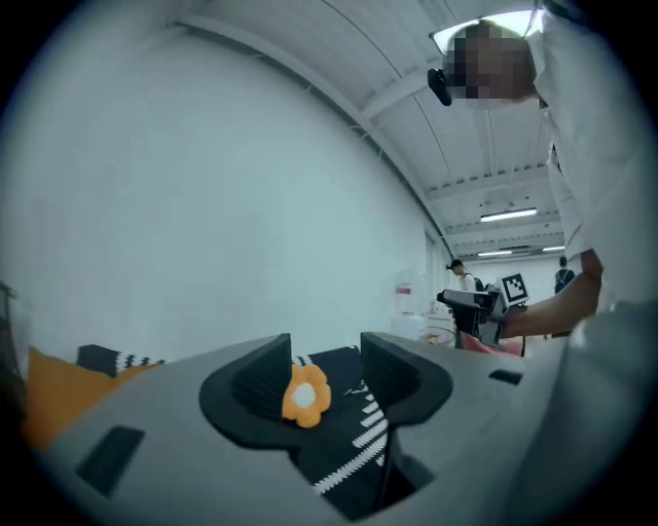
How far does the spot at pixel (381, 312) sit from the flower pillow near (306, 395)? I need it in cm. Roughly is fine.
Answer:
98cm
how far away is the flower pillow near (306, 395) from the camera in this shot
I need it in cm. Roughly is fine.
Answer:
It's about 61cm away.
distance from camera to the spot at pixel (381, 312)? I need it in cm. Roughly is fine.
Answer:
Roughly 137cm.
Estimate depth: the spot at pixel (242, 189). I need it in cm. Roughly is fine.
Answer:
68cm.
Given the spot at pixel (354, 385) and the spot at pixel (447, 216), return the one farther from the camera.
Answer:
The spot at pixel (447, 216) is further.
